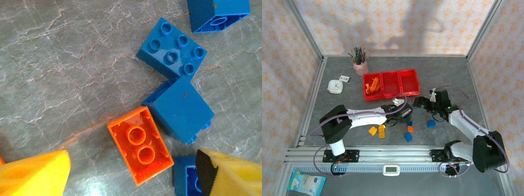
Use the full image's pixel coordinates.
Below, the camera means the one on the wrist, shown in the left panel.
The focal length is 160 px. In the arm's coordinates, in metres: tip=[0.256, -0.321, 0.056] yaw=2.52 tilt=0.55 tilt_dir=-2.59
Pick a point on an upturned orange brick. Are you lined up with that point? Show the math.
Upturned orange brick: pixel (141, 149)
Going straight down, the gripper lands at: (124, 148)
Offset right in the image: about 0.013 m
Offset up in the image: about -0.001 m
Image right, in the arm's axes = (cos(yaw), sin(yaw)) = (cos(2.52), sin(2.52)) = (-0.813, 0.582)
Image up, in the arm's axes = (-sin(yaw), cos(yaw)) = (-0.582, -0.813)
Move = offset right * image right + offset up * image up = 0.013 * (-0.813, 0.582) + (-0.001) * (-0.582, -0.813) = (-0.010, 0.008) m
Target = tip + move = (0.256, -0.321) + (-0.010, 0.008) = (0.246, -0.313) m
Length of the move = sqrt((-0.010)^2 + 0.008^2) = 0.013 m
Lined up (within 0.02 m)? 0.013 < 0.02, so yes
